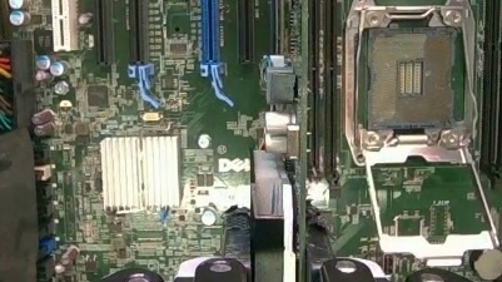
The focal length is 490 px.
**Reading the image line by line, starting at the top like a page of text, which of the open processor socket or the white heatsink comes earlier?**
the open processor socket

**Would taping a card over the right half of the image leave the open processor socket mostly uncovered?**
no

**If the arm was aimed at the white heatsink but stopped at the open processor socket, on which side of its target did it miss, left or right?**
right

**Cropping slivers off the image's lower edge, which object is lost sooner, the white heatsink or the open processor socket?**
the white heatsink

